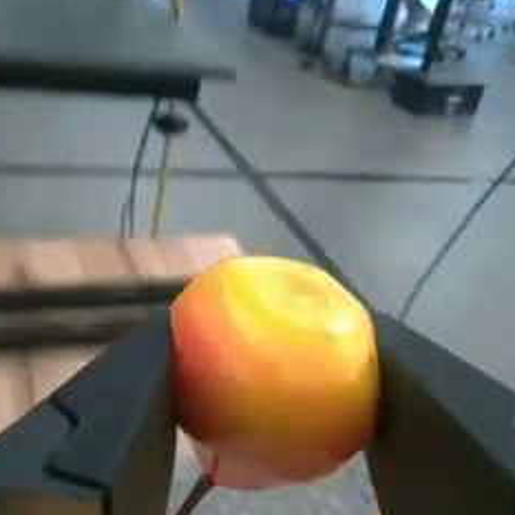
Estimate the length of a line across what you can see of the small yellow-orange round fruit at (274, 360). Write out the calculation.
Physical size ≈ 3.0 cm
Edge pixels: (269, 258), (281, 483)
Apparent size = √((281 - 269)² + (483 - 258)²) = 225 px
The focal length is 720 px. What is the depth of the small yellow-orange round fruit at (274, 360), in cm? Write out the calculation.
Depth = focal length · physical size / apparent size = 720 · 3.0 / 225 = 9.6 cm
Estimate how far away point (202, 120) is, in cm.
373.0
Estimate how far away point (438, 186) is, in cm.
352.1
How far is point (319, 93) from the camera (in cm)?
447.6
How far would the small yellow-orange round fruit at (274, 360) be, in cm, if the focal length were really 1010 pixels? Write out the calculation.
Depth = focal length · physical size / apparent size = 1010 · 3.0 / 225 = 13.5 cm
